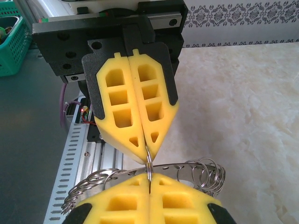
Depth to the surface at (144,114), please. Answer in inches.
4.2 inches

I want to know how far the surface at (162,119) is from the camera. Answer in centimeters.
10.7 centimeters

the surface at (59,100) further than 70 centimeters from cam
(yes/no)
no

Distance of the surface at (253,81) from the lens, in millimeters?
502 millimeters

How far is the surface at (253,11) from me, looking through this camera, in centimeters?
59.6 centimeters

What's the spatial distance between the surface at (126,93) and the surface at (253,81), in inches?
19.8 inches

